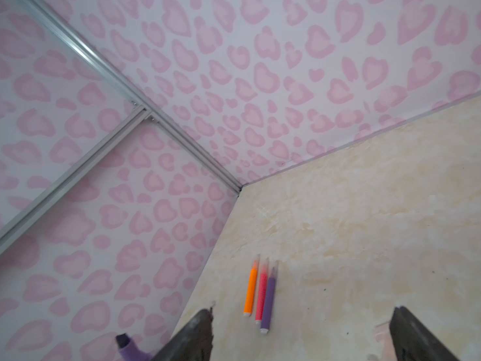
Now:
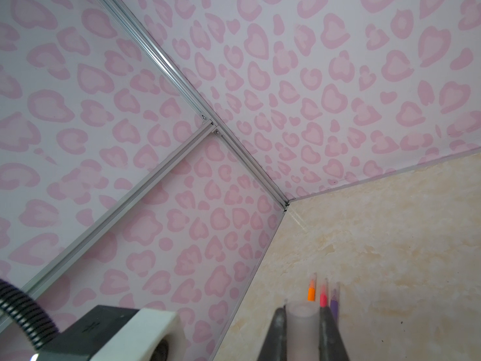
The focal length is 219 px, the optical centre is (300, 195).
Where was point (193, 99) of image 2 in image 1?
[119, 84]
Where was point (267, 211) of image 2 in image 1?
[219, 199]
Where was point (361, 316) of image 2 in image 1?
[293, 289]
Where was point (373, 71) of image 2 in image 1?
[298, 48]
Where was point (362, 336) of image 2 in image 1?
[292, 306]
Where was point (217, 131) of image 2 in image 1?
[151, 118]
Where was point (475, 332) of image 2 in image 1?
[379, 289]
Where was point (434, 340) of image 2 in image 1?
[347, 302]
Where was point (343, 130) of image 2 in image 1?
[280, 110]
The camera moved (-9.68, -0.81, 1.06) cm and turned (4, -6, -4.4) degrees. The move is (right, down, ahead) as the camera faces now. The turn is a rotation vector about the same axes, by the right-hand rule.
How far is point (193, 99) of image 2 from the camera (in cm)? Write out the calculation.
Match in image 1: (119, 84)
Lens distortion: small, but non-square pixels can throw off triangulation
Depth by eye ≈ 71.8 cm
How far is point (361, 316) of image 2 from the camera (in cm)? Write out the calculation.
Match in image 1: (293, 289)
Lens distortion: small, but non-square pixels can throw off triangulation
Depth by eye ≈ 40.4 cm
